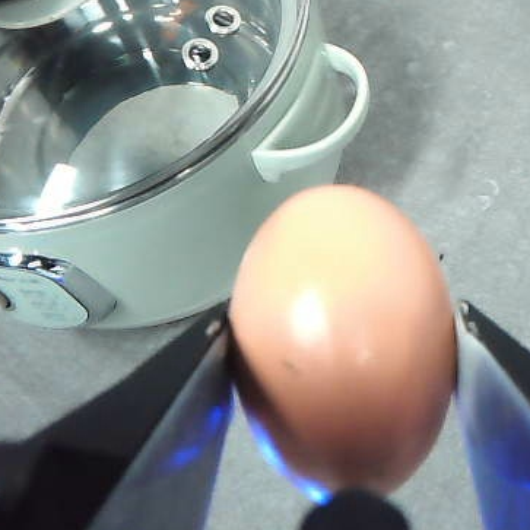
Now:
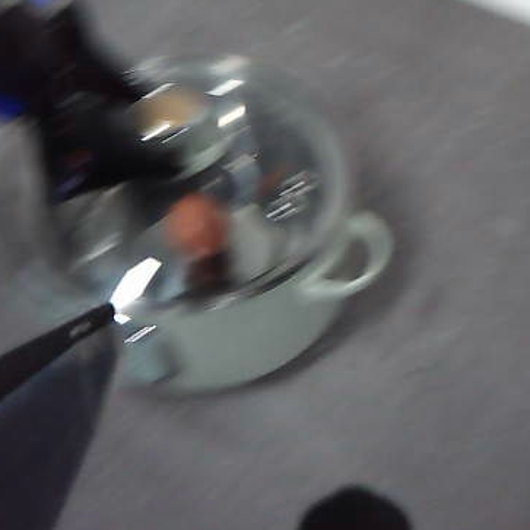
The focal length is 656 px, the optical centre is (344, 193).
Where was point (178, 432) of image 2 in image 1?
hidden
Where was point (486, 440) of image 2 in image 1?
out of view
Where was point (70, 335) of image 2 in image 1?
on the gripper
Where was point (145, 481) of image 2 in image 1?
hidden
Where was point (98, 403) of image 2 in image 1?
on the gripper
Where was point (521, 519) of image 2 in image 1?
out of view
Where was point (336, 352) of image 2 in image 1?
hidden
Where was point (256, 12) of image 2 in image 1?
out of view
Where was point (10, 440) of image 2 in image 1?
on the gripper
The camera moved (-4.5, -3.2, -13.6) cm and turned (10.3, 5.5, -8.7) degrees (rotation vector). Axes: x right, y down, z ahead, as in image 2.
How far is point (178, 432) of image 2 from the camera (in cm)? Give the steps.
Match in image 1: hidden, so can't triangulate
Estimated depth ≈ 48.4 cm
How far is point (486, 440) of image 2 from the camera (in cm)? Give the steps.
Match in image 1: out of view, so can't triangulate
Estimated depth ≈ 49.4 cm
